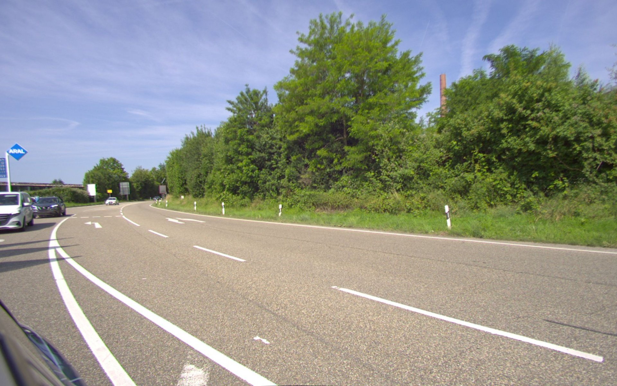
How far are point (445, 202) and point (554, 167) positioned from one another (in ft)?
13.5

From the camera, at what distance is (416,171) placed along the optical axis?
1642 centimetres

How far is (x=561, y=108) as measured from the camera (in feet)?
38.3

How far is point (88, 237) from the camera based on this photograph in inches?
490

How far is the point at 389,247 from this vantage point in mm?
9180

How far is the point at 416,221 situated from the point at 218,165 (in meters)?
25.2

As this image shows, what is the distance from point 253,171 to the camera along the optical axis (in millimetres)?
26210

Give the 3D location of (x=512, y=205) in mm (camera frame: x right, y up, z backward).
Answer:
(8504, -545, -13091)

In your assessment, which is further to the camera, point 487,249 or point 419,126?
point 419,126

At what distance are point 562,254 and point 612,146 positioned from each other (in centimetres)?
620

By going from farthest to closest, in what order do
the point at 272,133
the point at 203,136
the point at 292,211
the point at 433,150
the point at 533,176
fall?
the point at 203,136, the point at 272,133, the point at 292,211, the point at 433,150, the point at 533,176

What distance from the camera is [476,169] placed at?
14700 millimetres

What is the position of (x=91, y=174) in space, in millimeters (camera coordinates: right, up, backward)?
(-50923, 4160, -76897)

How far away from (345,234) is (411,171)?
5.94m

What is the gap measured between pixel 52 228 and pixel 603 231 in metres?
22.8

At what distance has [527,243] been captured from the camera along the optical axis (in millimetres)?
9281

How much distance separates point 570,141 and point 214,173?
2971 centimetres

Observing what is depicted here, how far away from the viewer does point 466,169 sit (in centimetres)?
1484

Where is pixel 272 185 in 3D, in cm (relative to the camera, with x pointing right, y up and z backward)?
(-245, 49, -2503)

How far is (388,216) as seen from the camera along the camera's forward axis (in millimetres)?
15309

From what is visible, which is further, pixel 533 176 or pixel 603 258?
pixel 533 176

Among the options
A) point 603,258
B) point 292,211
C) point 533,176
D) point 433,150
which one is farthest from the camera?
point 292,211

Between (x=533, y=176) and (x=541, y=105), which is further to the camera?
(x=533, y=176)
